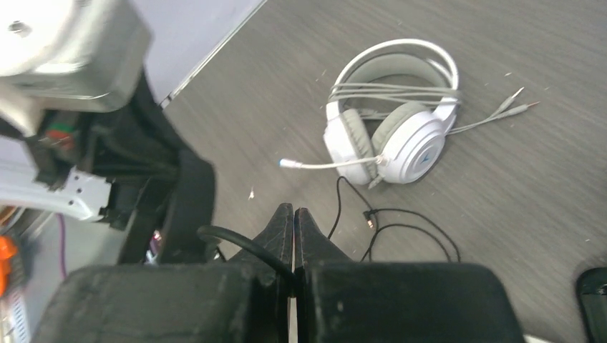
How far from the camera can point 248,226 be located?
0.513 meters

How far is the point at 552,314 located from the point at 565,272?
0.156ft

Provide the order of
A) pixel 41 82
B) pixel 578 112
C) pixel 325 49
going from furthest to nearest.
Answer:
pixel 325 49 > pixel 578 112 > pixel 41 82

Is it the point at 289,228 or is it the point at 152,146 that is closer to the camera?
the point at 289,228

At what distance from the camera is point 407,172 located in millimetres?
369

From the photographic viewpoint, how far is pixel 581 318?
32.1 cm

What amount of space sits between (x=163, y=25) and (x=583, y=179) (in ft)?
2.457

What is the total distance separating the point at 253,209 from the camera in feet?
1.698

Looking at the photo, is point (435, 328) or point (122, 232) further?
point (122, 232)

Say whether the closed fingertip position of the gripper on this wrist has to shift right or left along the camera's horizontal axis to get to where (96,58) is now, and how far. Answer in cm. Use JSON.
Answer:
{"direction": "left", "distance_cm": 6.3}

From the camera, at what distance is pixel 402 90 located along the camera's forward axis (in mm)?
409

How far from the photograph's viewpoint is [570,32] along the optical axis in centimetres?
40.0

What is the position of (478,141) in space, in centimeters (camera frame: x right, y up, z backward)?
(23.7, 4.6, -40.9)

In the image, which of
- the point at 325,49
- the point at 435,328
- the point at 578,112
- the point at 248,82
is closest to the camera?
the point at 435,328

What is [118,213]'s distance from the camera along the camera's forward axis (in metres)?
0.447

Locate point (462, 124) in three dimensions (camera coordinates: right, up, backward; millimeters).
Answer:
(223, 70, -423)

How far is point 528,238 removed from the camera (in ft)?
1.173

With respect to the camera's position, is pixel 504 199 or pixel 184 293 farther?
pixel 504 199

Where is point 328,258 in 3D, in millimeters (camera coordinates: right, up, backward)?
(8, -22, -83)

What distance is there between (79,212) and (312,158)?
339 millimetres

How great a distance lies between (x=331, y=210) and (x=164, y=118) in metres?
0.302

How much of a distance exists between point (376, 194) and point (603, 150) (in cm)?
26.3

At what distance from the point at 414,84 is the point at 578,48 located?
7.84 inches

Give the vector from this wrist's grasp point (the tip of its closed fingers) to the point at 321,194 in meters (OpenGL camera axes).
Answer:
(0.037, -0.011, -0.328)

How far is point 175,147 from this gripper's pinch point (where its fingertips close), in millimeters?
120

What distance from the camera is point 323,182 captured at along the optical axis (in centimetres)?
48.1

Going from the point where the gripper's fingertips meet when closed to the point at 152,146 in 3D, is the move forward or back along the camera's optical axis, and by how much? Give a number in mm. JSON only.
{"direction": "forward", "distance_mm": 52}
